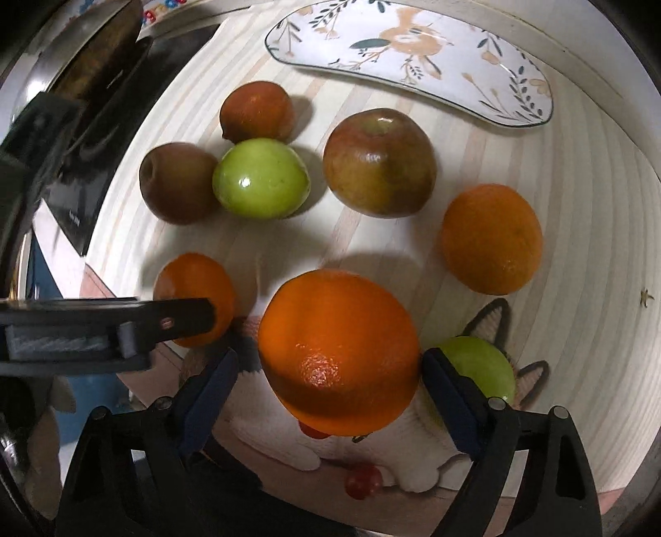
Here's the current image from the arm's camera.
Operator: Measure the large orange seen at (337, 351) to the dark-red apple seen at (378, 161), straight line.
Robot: ~8.8 cm
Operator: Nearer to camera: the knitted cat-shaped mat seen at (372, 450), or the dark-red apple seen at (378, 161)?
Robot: the dark-red apple
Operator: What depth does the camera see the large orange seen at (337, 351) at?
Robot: ~9.4 cm
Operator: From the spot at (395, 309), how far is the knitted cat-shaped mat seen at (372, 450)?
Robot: ~12.2 cm
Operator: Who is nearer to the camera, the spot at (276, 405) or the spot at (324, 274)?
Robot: the spot at (324, 274)
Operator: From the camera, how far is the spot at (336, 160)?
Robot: ~12.1 cm
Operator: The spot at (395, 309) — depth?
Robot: ~10.7 cm
